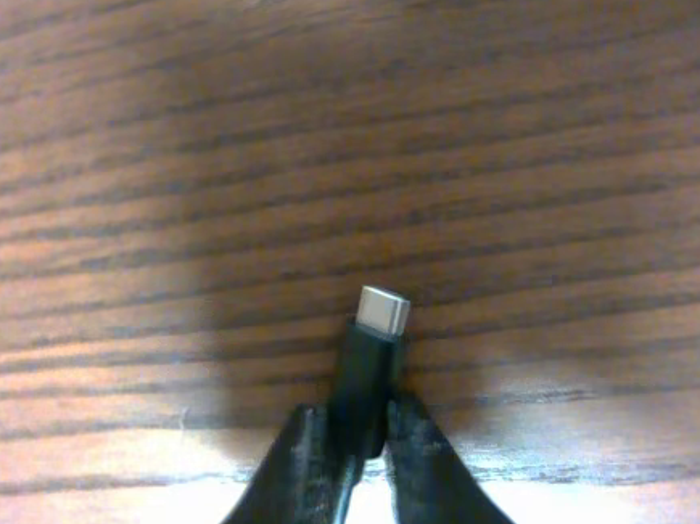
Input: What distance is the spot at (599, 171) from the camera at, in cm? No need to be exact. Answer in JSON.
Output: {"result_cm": 9}
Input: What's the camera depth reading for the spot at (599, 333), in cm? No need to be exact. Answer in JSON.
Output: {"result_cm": 9}
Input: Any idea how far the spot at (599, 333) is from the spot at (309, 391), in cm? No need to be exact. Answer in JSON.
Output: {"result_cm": 5}
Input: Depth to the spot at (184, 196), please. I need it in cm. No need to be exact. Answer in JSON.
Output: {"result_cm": 9}
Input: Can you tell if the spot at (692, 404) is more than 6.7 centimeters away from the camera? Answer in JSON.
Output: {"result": true}
